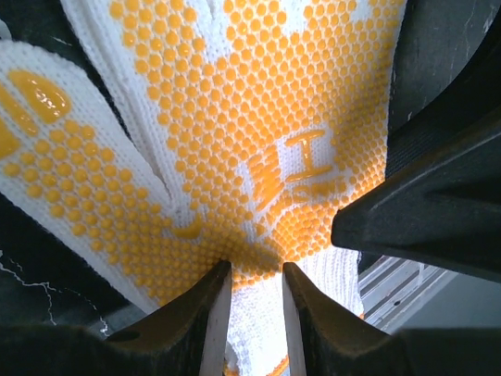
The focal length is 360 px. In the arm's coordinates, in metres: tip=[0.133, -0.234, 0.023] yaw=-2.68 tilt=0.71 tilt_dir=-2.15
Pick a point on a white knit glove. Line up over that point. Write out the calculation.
White knit glove: pixel (250, 100)
Where the gripper would land: (255, 269)
Gap right in the picture ≈ -0.002 m
Gap up in the picture ≈ 0.068 m
Picture right, in the arm's axes = (cos(yaw), sin(yaw)) = (cos(-2.68), sin(-2.68)) = (-0.895, -0.445)
Picture up, in the arm's axes = (-sin(yaw), cos(yaw)) = (0.445, -0.895)
Move = gap right × picture right + gap up × picture up = -0.002 × (-0.895, -0.445) + 0.068 × (0.445, -0.895) = (0.032, -0.060) m
Goal = tip + move = (0.133, -0.234) + (0.032, -0.060) = (0.165, -0.294) m
Distance to move = √(0.032² + (-0.060)²) = 0.068 m
Lined up already (within 0.02 m)? 0.068 ≥ 0.02, so no
